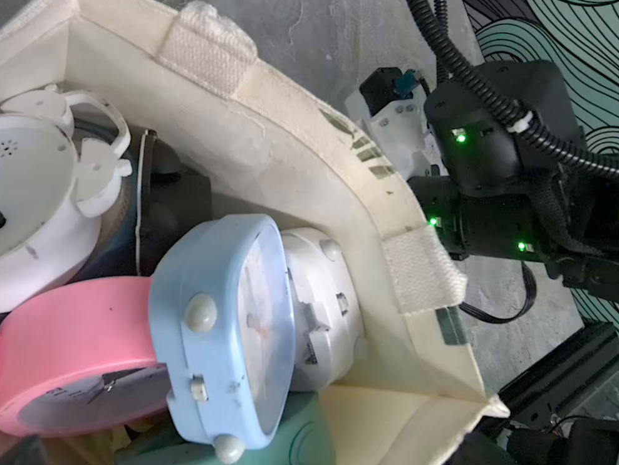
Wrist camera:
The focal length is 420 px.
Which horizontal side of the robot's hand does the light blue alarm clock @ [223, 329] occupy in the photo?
left
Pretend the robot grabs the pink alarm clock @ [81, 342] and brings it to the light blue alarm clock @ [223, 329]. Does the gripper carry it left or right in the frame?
right
